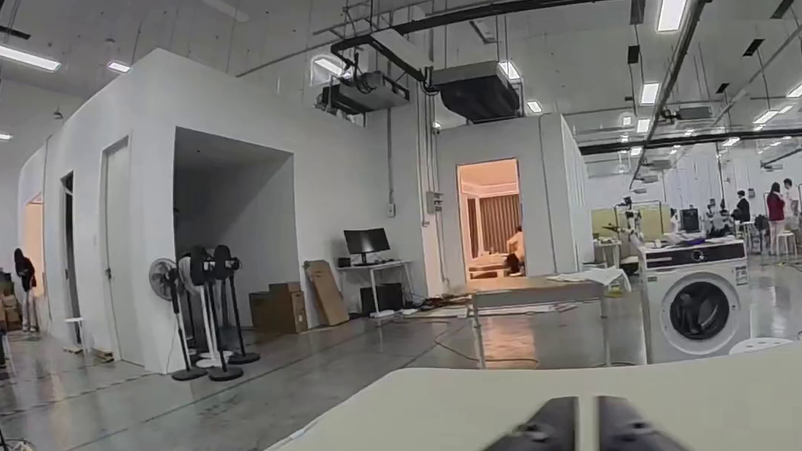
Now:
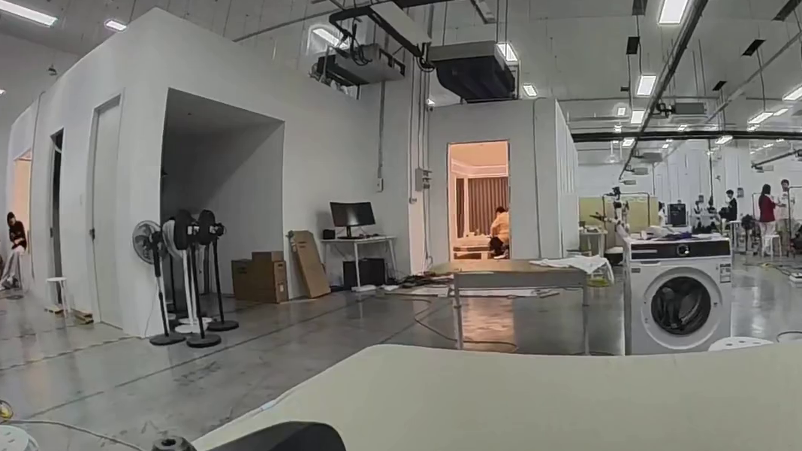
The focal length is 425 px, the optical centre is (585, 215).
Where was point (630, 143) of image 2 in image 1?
[638, 151]
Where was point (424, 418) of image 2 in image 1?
[452, 438]
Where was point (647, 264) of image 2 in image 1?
[663, 271]
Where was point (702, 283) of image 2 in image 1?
[719, 287]
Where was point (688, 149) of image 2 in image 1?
[697, 153]
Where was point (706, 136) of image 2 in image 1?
[713, 139]
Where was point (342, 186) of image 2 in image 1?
[354, 213]
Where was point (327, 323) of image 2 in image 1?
[347, 350]
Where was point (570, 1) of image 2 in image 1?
[568, 15]
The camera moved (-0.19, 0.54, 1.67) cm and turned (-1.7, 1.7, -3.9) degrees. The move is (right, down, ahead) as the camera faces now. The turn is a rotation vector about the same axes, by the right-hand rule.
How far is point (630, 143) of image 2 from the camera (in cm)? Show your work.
In image 1: (638, 151)
Lens distortion: small
Without the rotation = (638, 151) rotated by (1.7, -1.7, 3.9) degrees = (630, 142)
Parallax in y = 142 - 143 = -1 px, too small to triangulate
Estimated depth ≈ 861.8 cm
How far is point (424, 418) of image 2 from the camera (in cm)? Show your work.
In image 1: (452, 438)
Lens distortion: too large to triangulate
Estimated depth ≈ 80.1 cm
